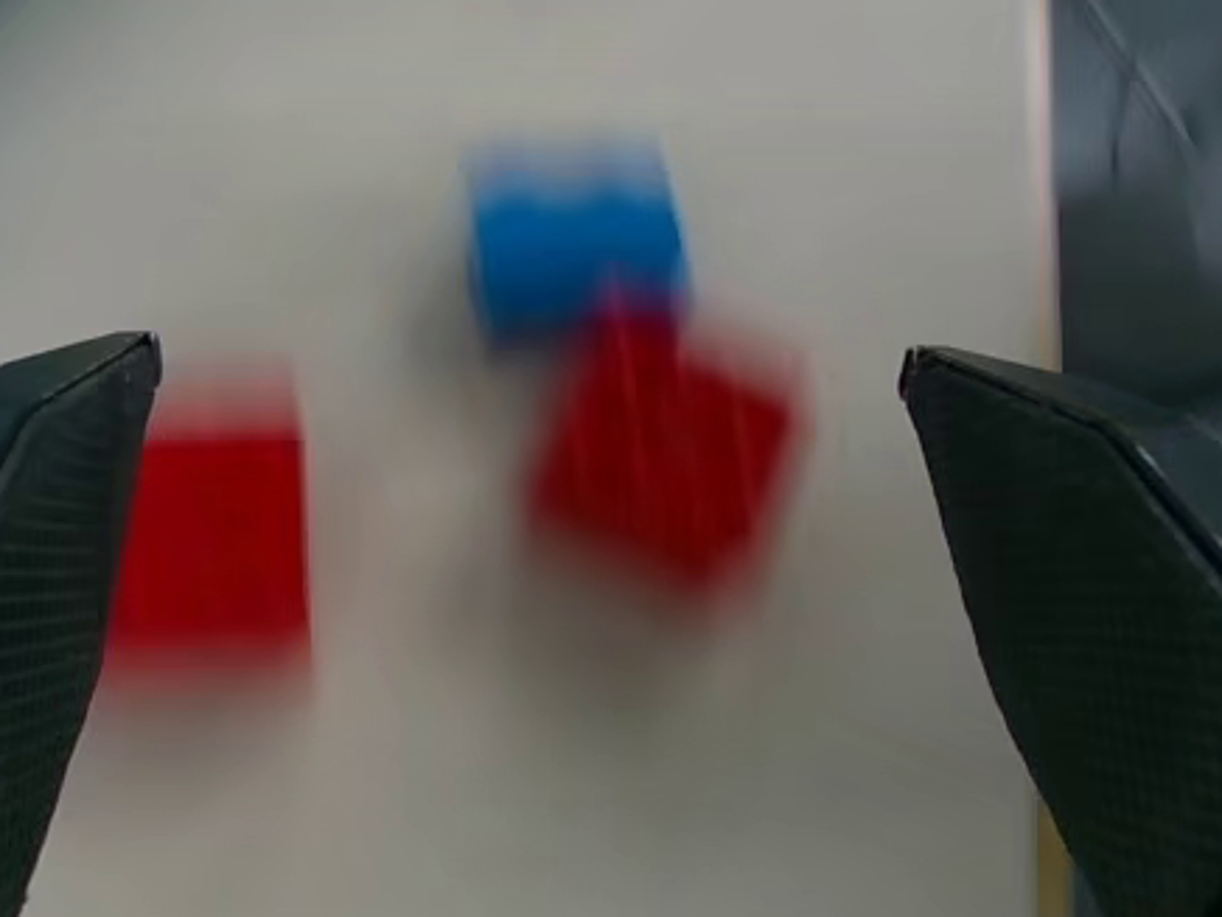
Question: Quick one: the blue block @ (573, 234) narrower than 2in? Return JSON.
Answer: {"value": true}

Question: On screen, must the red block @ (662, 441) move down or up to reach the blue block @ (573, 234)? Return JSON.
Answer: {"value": "up"}

